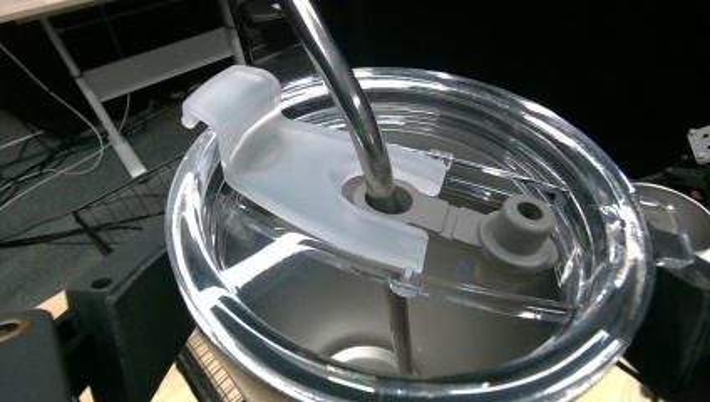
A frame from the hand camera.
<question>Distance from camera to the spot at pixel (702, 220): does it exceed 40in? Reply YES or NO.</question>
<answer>NO</answer>
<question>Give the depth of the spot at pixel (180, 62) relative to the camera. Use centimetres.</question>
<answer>approximately 184.0cm</answer>
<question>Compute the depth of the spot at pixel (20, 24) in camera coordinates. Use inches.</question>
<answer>approximately 56.2in</answer>
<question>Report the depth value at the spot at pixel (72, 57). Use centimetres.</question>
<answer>approximately 156.0cm</answer>
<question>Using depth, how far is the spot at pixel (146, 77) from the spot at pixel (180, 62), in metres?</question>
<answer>approximately 0.180m</answer>
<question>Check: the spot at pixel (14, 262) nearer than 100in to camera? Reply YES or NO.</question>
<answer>YES</answer>
